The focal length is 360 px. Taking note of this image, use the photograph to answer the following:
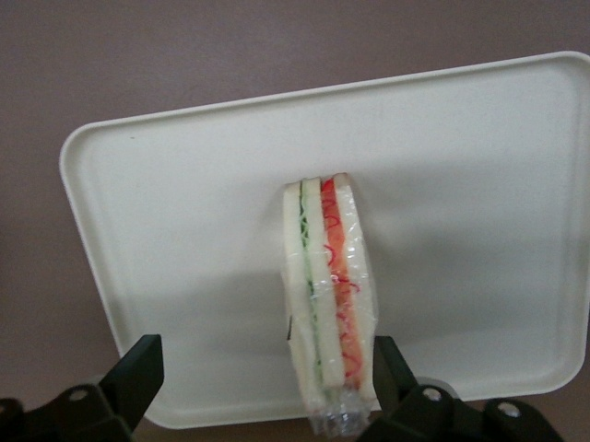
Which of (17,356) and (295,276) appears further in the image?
(17,356)

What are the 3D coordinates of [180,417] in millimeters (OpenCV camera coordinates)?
(-107, 175, 324)

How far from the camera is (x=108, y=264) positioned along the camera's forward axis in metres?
0.285

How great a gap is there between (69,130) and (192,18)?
0.393 ft

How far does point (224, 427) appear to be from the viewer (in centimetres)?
32.9

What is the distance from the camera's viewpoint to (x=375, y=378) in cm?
14.3

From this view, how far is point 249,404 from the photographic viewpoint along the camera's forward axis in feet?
1.053

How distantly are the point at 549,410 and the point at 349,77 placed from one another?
33.2cm

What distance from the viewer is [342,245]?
22.4cm

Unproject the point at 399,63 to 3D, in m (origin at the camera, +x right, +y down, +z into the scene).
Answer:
(0.069, -0.110, 0.241)

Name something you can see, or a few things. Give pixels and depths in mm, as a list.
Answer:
- sandwich [329, 295]: 216 mm

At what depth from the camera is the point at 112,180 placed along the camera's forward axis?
0.875ft

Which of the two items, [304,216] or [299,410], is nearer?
[304,216]

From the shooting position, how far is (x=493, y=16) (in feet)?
0.759

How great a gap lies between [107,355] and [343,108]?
0.940 ft

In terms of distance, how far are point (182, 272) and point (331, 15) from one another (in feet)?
0.709

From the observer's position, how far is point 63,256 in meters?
0.286
